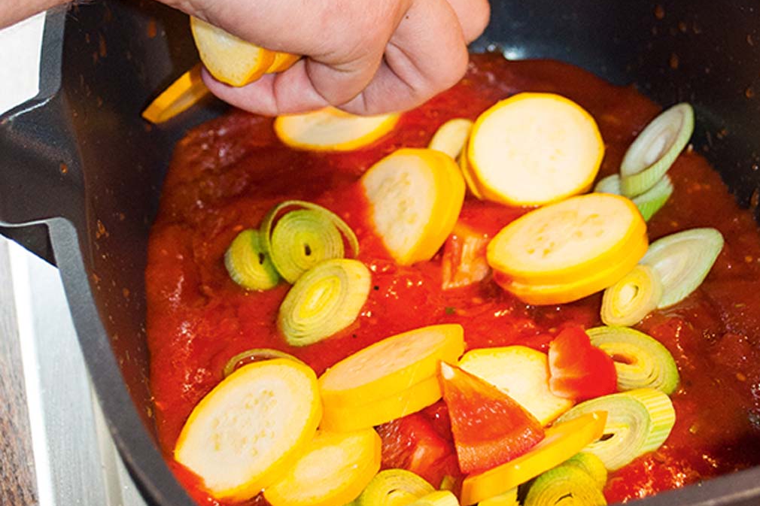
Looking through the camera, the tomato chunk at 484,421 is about 19.3in away.
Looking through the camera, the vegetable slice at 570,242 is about 21.3in away.
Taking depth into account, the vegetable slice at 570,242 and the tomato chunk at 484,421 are 3.1in apart.
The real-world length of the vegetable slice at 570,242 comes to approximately 2.1in.
